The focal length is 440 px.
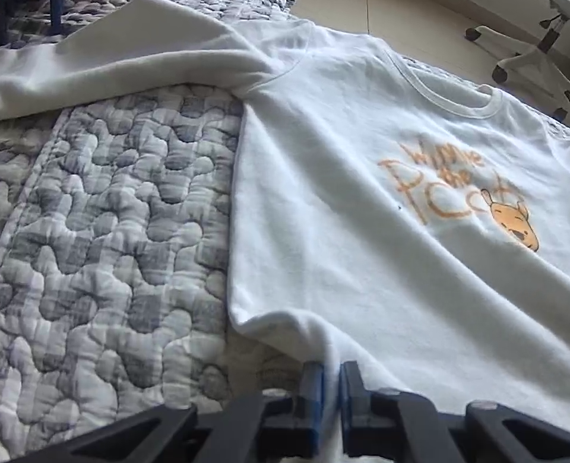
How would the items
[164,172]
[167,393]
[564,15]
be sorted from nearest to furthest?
[167,393] < [164,172] < [564,15]

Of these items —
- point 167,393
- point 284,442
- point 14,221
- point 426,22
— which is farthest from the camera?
point 426,22

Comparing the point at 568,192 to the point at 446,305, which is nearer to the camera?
the point at 446,305

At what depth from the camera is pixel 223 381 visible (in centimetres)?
18.7

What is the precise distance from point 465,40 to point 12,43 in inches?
73.46

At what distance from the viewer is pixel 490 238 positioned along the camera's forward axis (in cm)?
27.3

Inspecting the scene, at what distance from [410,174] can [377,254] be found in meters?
0.086

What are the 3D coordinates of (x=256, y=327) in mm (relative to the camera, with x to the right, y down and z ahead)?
(-13, 42, 190)

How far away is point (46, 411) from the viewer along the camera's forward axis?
6.24 inches

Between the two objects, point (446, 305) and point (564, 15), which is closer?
point (446, 305)

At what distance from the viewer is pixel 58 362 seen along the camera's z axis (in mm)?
173

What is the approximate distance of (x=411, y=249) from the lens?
0.252m

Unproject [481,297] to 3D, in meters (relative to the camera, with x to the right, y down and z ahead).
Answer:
(0.111, 0.036, 0.234)

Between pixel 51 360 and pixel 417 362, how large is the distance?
176 millimetres

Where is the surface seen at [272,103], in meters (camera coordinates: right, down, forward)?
(-0.009, -0.087, 0.296)

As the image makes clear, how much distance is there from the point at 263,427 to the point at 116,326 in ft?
0.403

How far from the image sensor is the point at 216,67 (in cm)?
30.1

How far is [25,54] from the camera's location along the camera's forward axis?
0.990 feet

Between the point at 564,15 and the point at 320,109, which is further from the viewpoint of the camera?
the point at 564,15

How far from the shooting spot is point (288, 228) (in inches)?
9.50

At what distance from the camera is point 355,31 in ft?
4.671

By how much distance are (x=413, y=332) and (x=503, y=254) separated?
0.310ft

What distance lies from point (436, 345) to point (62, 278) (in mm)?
194
